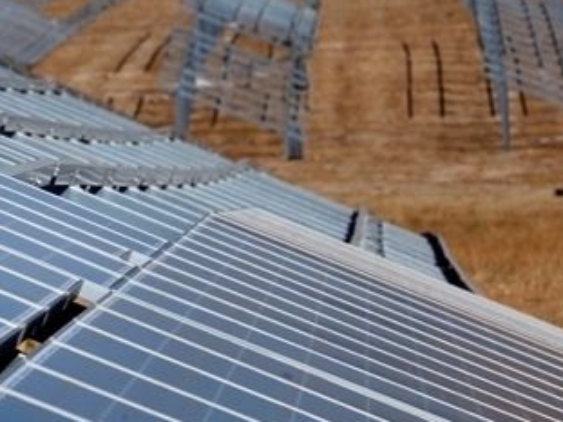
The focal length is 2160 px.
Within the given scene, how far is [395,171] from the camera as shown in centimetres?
5949

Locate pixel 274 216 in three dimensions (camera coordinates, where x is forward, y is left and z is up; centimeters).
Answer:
(2282, 8, -6)

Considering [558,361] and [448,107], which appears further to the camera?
[448,107]

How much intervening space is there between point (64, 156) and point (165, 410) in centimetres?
1063

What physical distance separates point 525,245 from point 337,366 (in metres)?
29.3

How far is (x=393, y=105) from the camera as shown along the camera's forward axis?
68.5m

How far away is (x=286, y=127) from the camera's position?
62568 millimetres

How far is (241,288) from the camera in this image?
14000mm

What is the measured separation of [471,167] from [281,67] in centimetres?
1151

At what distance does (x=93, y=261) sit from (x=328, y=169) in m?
46.7

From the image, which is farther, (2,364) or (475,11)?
(475,11)

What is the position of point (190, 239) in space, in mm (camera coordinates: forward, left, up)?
(15746, 660, -211)

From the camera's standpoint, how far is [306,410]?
34.9 ft

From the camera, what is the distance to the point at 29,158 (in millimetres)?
17504

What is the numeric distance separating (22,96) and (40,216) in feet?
52.4

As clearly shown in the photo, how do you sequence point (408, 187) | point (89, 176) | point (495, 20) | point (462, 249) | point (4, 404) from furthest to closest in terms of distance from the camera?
point (495, 20)
point (408, 187)
point (462, 249)
point (89, 176)
point (4, 404)

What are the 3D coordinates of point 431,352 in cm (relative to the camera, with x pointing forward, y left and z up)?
(1486, -103, -97)

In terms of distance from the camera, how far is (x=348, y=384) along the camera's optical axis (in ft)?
39.0

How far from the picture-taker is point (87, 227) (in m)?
14.2

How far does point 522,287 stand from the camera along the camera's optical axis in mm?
34425

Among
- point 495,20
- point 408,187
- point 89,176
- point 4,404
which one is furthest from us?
point 495,20

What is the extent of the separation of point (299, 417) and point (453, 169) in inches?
1957

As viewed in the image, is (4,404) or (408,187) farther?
(408,187)
